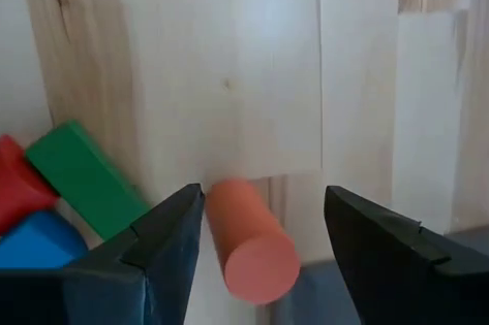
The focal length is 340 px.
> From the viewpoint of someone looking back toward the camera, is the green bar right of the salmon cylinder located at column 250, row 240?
yes
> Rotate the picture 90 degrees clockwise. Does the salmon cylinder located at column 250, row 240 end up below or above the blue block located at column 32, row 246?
below
